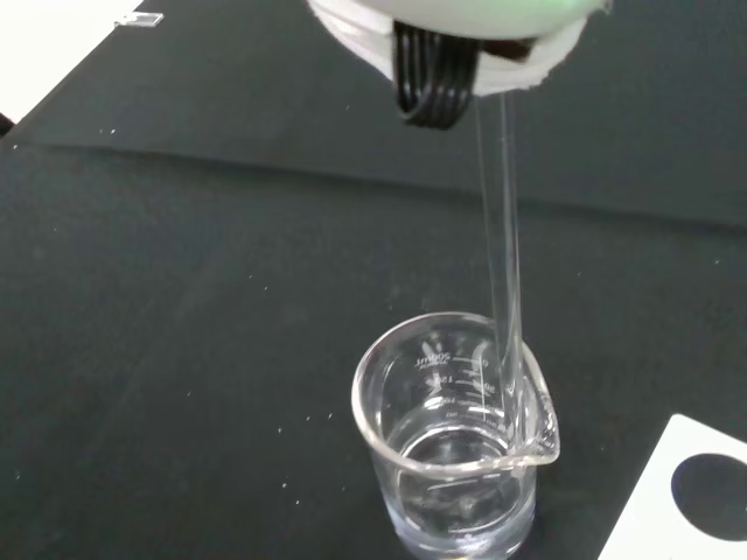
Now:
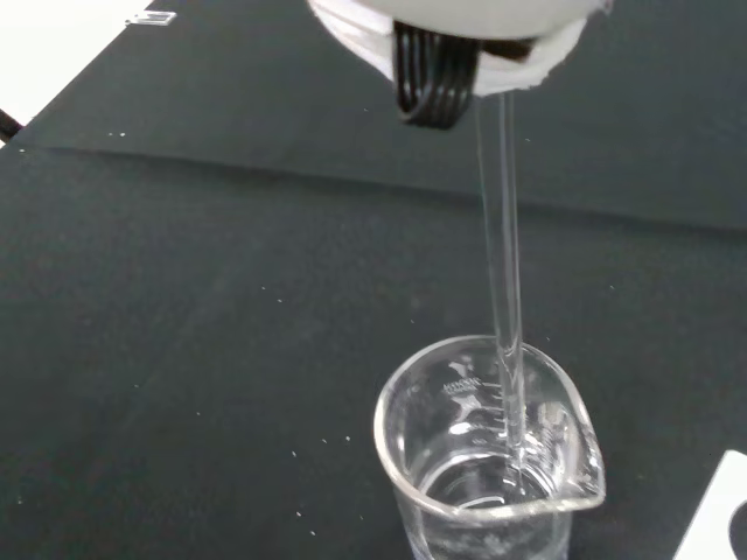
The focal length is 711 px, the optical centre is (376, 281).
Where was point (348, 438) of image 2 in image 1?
[331, 415]
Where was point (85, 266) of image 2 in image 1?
[78, 256]
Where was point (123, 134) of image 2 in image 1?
[113, 131]
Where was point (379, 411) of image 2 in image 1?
[356, 385]
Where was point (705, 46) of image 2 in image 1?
[671, 49]
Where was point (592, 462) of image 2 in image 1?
[549, 426]
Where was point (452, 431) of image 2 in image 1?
[426, 405]
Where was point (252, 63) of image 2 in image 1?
[239, 63]
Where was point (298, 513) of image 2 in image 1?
[284, 484]
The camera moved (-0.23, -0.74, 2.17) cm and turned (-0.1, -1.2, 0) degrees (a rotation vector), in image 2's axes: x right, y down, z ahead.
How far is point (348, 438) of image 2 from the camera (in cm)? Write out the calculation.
Same point in image 1: (331, 415)
Lens distortion: small
Without the rotation = (331, 415) rotated by (0.1, 1.2, 0) degrees = (346, 414)
Parallax in y = 414 − 438 = -24 px
Pixels from centre = 414 − 281 = 133 px
Depth = (focal length × move down − pixels from centre × move ahead) ÷ parallax = (711 × (-0.74) − 133 × 2.17) ÷ (-24) = (-526.14 − 288.61) ÷ (-24) = -814.75 ÷ (-24) = 33.9 cm
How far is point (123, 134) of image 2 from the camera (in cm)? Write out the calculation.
Same point in image 1: (113, 131)
Lens distortion: small
Without the rotation = (113, 131) rotated by (0.1, 1.2, 0) degrees = (130, 131)
Parallax in x = 130 − 123 = 7 px, too small to triangulate
Depth ≈ 53.8 cm
